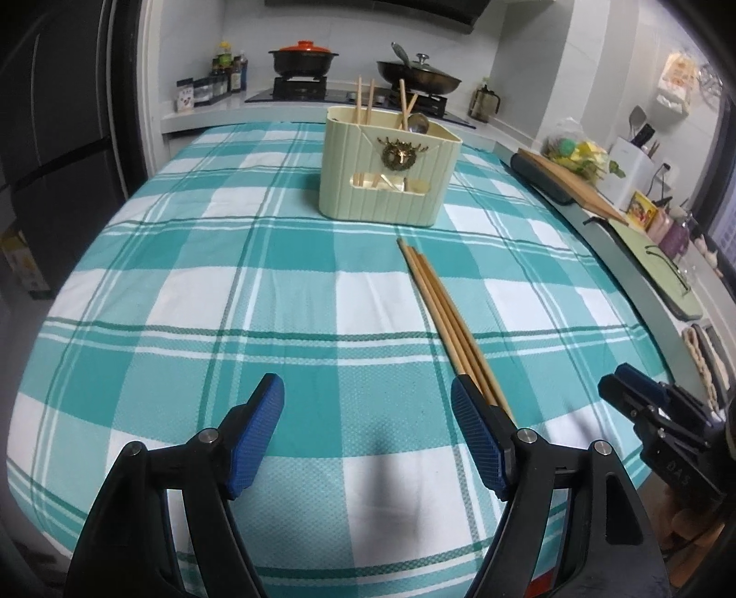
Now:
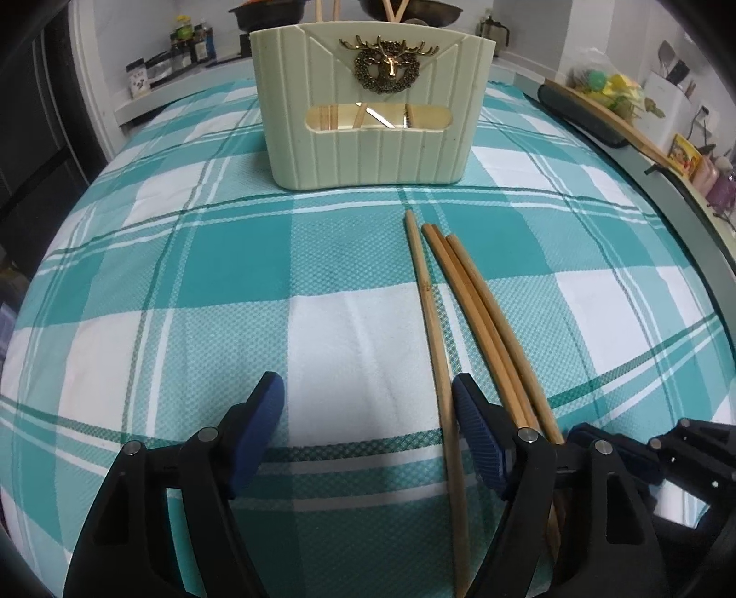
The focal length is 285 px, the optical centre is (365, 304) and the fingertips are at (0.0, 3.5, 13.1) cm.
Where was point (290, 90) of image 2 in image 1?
[346, 161]
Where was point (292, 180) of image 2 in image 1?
[333, 212]
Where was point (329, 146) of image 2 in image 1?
[359, 196]
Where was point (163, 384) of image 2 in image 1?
[257, 304]
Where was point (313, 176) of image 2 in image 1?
[347, 212]
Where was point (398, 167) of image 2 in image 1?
[396, 214]
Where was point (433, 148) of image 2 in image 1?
[417, 205]
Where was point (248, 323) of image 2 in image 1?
[312, 280]
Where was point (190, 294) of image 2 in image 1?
[273, 262]
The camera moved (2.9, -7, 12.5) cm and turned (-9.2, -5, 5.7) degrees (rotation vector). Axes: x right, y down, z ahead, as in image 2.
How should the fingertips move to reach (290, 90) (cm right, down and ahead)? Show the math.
Same point in image 1: (346, 161)
Lens distortion: too large to triangulate
Depth ≈ 12.9 cm
Right of the camera ≈ -4.5 cm
Down from the camera ≈ -12.7 cm
Offset = (right, down, depth) − fingertips = (-4.5, -12.7, 12.9) − (0.0, 3.5, 13.1) = (-4.5, -16.2, -0.2) cm
Would closing now pinch that exact spot? no
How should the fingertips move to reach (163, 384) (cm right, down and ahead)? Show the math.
Same point in image 1: (257, 304)
Lens distortion: too large to triangulate
Depth ≈ 11.4 cm
Right of the camera ≈ -10.3 cm
Down from the camera ≈ 4.1 cm
Offset = (right, down, depth) − fingertips = (-10.3, 4.1, 11.4) − (0.0, 3.5, 13.1) = (-10.3, 0.6, -1.7) cm
Would closing now pinch that exact spot? no
